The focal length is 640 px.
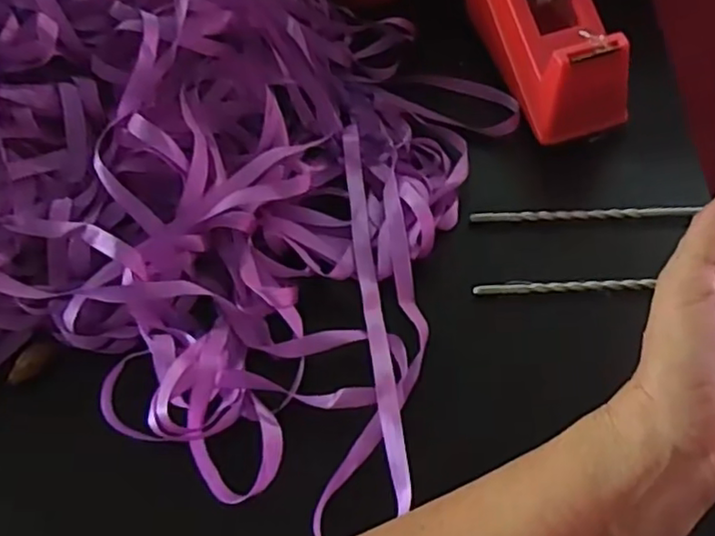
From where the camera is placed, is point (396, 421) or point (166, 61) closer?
point (396, 421)

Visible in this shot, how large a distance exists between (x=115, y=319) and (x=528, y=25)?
0.294 meters

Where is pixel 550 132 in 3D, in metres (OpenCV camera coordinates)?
(0.120, -0.084, 0.388)

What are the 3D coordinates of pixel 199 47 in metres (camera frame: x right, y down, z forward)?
(-0.095, -0.135, 0.411)

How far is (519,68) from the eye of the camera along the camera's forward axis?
1.314 feet

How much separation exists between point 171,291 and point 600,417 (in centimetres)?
22.8

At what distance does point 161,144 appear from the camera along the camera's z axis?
366 millimetres

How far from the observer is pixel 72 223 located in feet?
1.208

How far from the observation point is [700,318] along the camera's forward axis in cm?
23.4

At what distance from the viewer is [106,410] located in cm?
34.1

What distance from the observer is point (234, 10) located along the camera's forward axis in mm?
418

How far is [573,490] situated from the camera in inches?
9.17

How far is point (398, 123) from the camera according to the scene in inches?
17.14

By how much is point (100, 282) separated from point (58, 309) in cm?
3.4

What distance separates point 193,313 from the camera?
1.249 ft

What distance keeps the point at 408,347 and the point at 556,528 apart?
12.9 cm

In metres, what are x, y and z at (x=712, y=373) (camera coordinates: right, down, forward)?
(0.134, 0.040, 0.229)

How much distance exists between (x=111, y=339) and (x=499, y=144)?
26.6cm

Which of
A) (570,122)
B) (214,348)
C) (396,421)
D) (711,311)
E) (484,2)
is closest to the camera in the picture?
(711,311)

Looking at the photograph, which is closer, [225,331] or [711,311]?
[711,311]

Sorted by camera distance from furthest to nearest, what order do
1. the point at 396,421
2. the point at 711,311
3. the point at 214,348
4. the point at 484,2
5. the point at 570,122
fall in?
the point at 484,2
the point at 570,122
the point at 214,348
the point at 396,421
the point at 711,311

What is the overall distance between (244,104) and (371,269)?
0.150 metres

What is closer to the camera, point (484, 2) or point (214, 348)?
point (214, 348)
